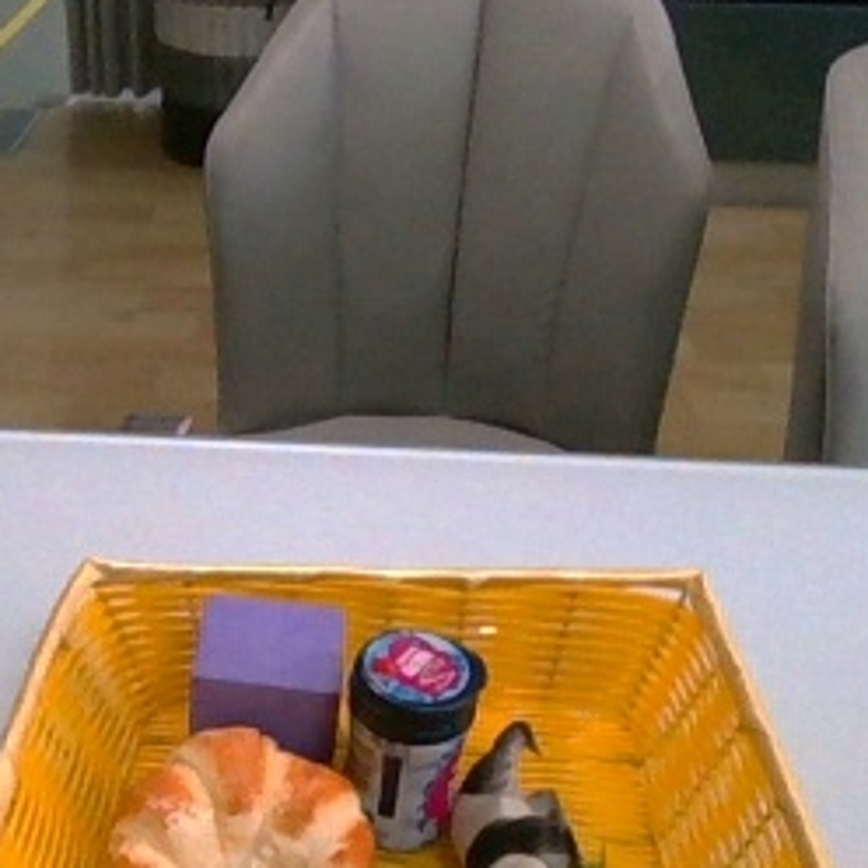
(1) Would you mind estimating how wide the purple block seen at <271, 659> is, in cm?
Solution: 5.7 centimetres, roughly.
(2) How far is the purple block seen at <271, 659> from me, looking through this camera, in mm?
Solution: I'd estimate 546 millimetres.
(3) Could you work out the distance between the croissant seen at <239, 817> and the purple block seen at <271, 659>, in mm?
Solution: Roughly 68 millimetres.
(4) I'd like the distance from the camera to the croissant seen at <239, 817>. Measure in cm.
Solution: Around 50.6 centimetres.
